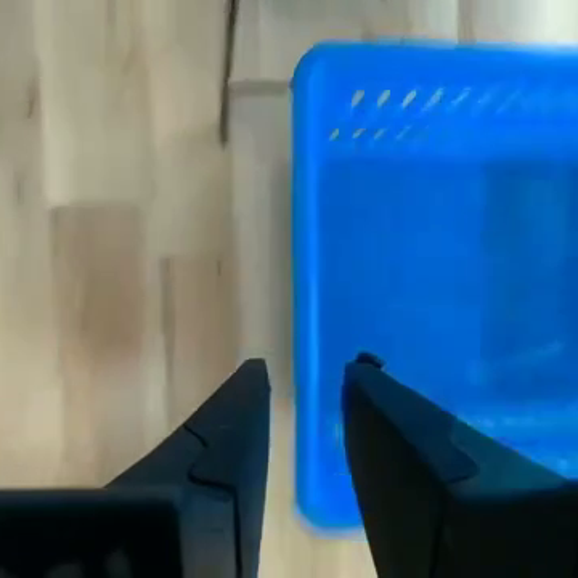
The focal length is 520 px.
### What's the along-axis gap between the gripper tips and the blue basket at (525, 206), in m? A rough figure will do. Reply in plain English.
The forward distance from the fingertips along the gripper's axis to the blue basket at (525, 206) is 0.13 meters.

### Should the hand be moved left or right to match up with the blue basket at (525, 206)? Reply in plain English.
With the gripper as reference, the blue basket at (525, 206) sits to the right.

